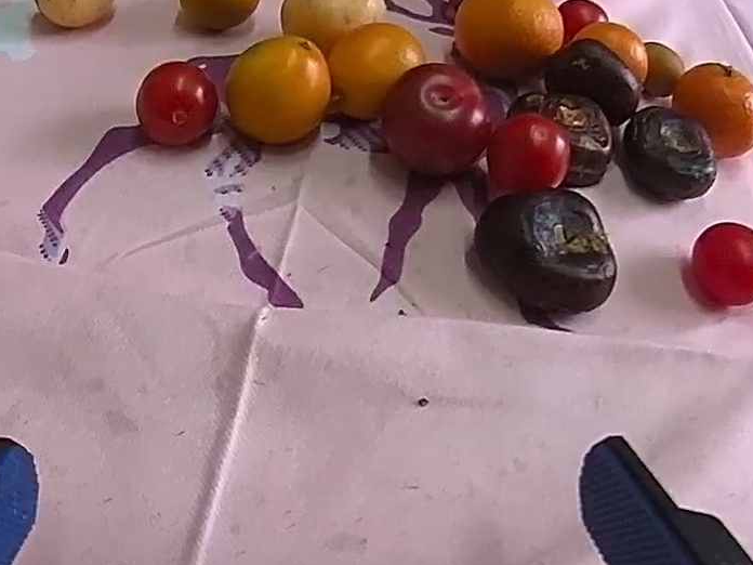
Prompt: If someone behind the camera can't find the red tomato at (175,96), should I say check to the right or left of the big dark fruit at (542,244)?
Response: left

Prompt: If the red tomato at (175,96) were pushed toward the right edge of the photo, would it get horizontally farther from the big dark fruit at (542,244)?
Response: no

